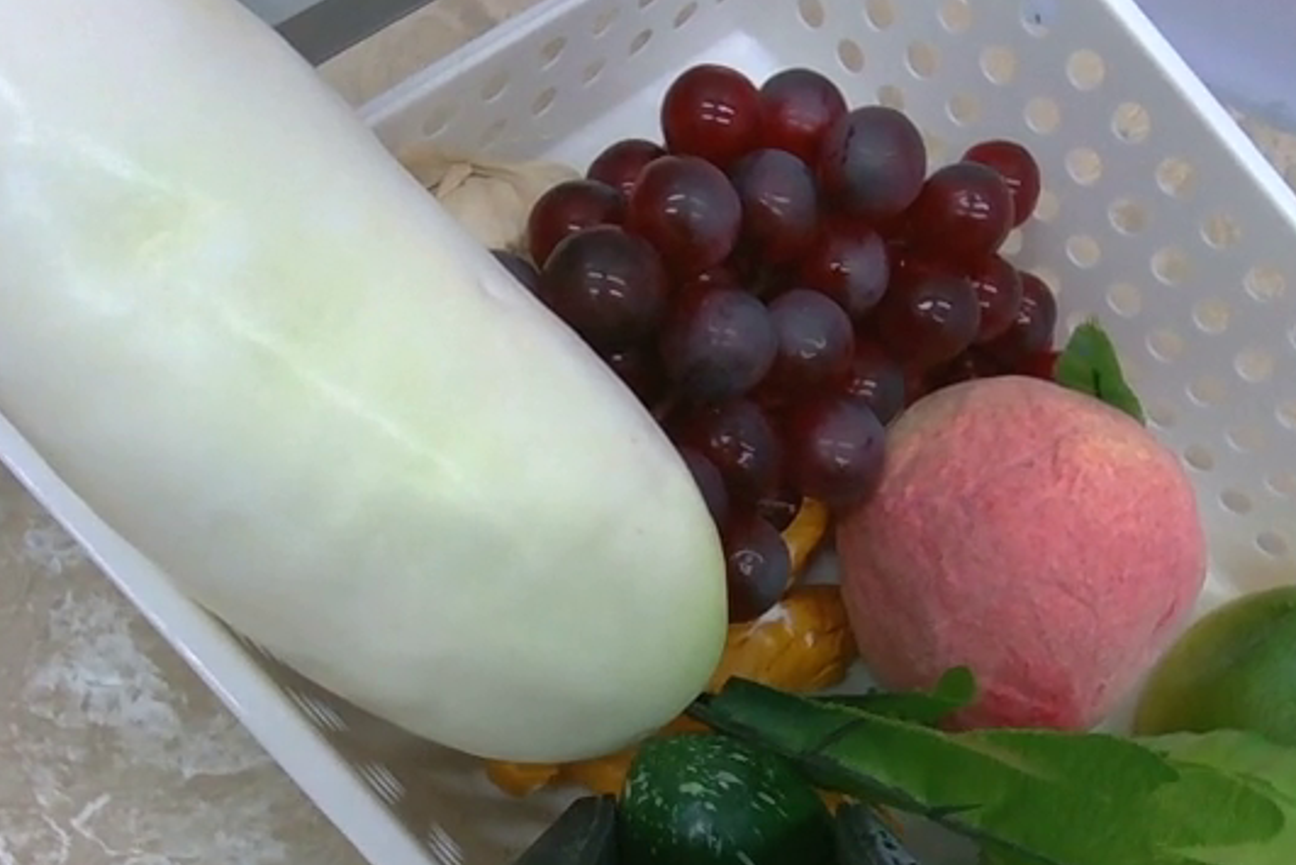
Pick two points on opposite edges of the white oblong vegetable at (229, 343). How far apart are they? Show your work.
Actual span ≈ 5.4 cm
Edge pixels: (78, 493), (404, 171)
Span in the image = sqrt((404 - 78)^2 + (493 - 171)^2) = 458 px
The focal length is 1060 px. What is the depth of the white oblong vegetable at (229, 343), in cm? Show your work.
Depth = focal length * actual span / span in the image = 1060 * 5.4 / 458 = 12.5 cm
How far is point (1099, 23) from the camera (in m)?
0.206
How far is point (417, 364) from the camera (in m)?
0.123
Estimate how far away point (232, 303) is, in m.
0.115
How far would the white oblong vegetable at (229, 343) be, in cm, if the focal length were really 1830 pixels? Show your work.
Depth = focal length * actual span / span in the image = 1830 * 5.4 / 458 = 21.6 cm
